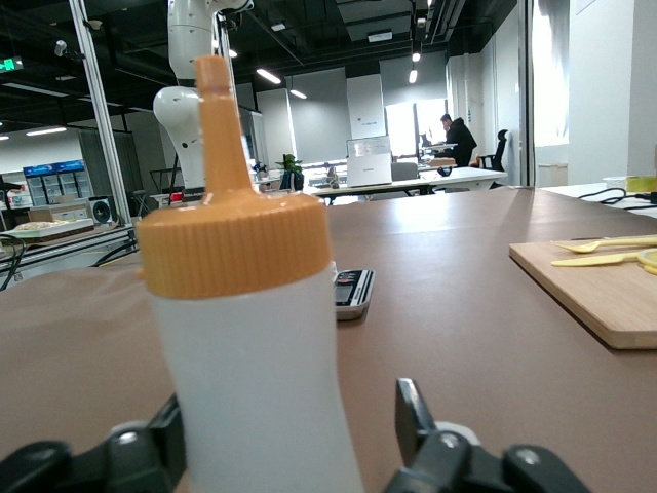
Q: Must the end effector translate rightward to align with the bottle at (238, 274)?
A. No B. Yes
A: A
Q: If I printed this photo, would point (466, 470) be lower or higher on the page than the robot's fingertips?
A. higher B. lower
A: B
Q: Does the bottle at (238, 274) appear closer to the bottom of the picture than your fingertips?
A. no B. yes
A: A
